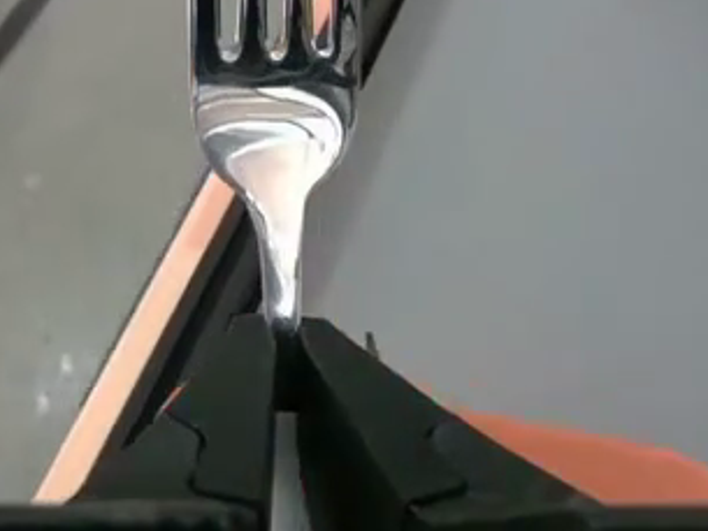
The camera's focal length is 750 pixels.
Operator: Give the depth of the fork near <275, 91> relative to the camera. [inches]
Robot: 4 in
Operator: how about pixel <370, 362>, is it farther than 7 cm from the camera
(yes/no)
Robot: yes
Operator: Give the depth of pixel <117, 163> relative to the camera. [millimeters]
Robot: 1307 mm
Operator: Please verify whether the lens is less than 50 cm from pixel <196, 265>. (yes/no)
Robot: yes
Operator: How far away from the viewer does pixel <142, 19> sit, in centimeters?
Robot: 145 cm
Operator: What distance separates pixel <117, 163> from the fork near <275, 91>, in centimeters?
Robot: 128 cm
